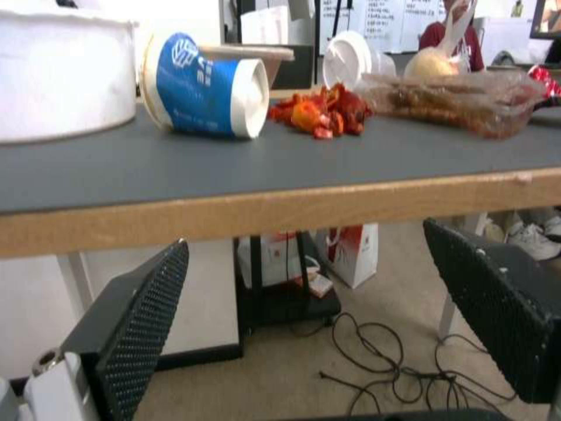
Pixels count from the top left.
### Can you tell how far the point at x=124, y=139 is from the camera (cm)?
28.4

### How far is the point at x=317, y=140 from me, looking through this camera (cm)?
27.5

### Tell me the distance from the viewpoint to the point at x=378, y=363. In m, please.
1.020

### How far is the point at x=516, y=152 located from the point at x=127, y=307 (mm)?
300

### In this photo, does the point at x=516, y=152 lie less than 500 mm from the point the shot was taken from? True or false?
true

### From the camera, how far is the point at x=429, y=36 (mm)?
2011

